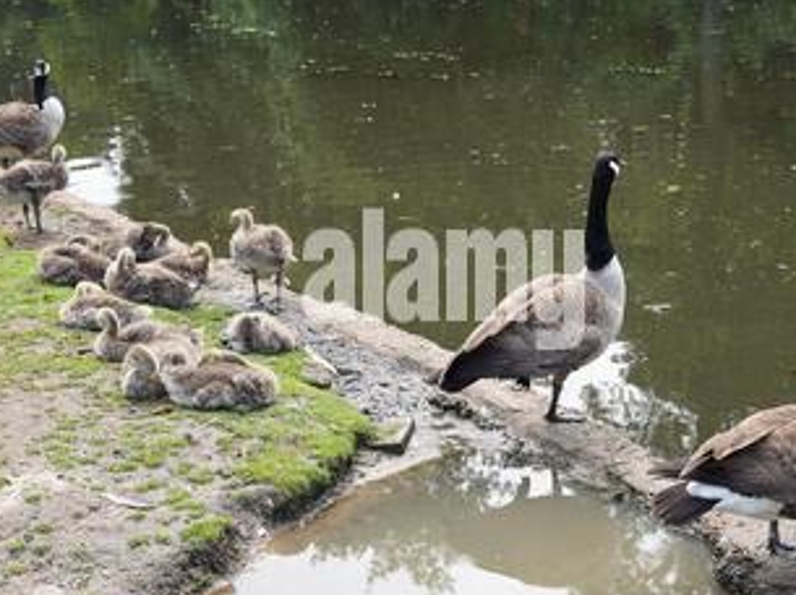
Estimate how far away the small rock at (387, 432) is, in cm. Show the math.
Opposite edges: (367, 435), (413, 435)
Physical size ≈ 33.9 cm
Apparent size = 413 - 367 = 46 px
Focal length ≈ 1390 px
Distance from the camera = focal length · physical size / apparent size = 1390 · 33.9 / 46 = 1024.4 cm
